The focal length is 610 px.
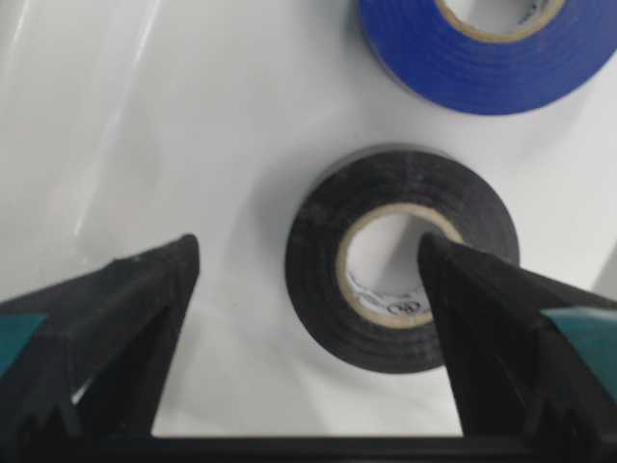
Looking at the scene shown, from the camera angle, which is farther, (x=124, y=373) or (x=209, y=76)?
(x=209, y=76)

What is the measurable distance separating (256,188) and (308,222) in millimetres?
26

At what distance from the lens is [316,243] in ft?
0.583

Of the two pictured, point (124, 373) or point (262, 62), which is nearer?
point (124, 373)

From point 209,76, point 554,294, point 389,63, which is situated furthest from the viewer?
point 209,76

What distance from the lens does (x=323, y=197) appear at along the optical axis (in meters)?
0.175

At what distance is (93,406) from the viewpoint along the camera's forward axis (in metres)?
0.125

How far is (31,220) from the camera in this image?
17.6 centimetres

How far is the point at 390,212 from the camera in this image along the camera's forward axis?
175mm

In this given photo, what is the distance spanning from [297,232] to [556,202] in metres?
0.083

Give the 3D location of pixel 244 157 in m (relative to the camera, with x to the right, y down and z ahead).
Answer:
(-0.017, -0.022, 0.192)

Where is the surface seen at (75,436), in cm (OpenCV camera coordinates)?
(-3.5, 3.3, 9.5)

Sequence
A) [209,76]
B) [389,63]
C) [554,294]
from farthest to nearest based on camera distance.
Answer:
[209,76], [389,63], [554,294]

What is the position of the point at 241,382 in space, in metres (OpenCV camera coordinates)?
(-0.019, 0.051, 0.200)

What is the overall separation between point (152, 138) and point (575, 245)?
0.452 ft

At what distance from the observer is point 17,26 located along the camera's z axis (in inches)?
5.58

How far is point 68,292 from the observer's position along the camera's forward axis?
11.3 centimetres

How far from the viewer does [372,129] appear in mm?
190

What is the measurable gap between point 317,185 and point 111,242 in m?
0.072

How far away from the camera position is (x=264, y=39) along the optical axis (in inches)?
7.29

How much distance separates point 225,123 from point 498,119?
0.084 m

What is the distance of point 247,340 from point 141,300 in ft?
0.275

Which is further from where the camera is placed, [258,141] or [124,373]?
[258,141]
